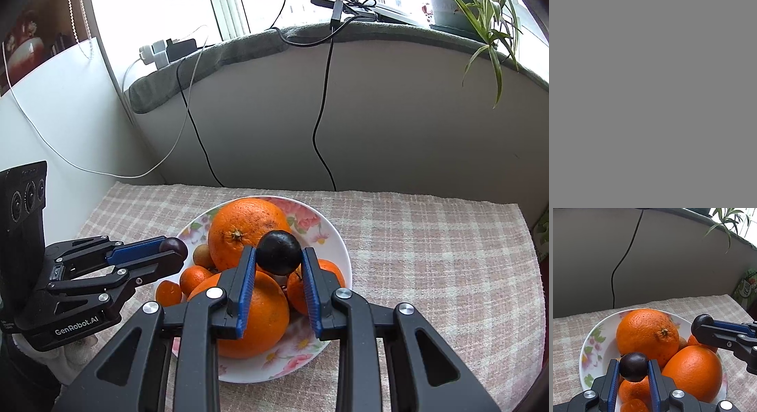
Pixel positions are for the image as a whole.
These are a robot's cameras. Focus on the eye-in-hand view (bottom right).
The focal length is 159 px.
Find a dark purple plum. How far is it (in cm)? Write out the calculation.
Location: (633, 372)
Edges: (633, 382), (633, 352)
Size in pixels = 382 - 352 = 30 px
Real size ~ 2.3 cm
Distance = focal length * real size / size in pixels = 159 * 2.3 / 30 = 12.2 cm
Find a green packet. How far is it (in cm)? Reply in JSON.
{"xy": [748, 286], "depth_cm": 64.1}
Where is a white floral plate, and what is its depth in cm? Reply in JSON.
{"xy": [590, 343], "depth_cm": 17.3}
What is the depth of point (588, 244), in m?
0.29
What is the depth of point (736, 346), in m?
0.11
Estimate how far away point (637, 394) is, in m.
0.14
